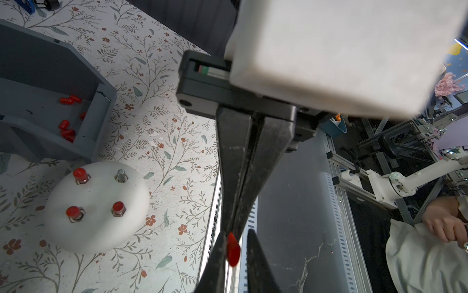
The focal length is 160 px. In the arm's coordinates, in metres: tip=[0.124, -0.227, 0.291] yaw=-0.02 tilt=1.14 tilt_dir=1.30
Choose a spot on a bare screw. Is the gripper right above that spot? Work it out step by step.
Bare screw: at (121, 175)
Going straight down, the gripper lands at: (231, 239)
Offset right in the image ~ -0.088 m
Offset up in the image ~ 0.079 m
Image right, in the arm's axes = (cos(yaw), sin(yaw)) = (cos(-0.02), sin(-0.02)) = (1.000, -0.020)
Image up, in the arm's axes = (-sin(yaw), cos(yaw)) = (0.020, 1.000)
Move = offset right * image right + offset up * image up = -0.088 * (1.000, -0.020) + 0.079 * (0.020, 1.000) = (-0.086, 0.081) m
Target = tip + move = (0.124, -0.227) + (-0.086, 0.081) = (0.038, -0.146) m
Distance to move = sqrt((-0.086)**2 + 0.081**2) = 0.118 m
Lined up (within 0.02 m)? 0.118 >= 0.02, so no
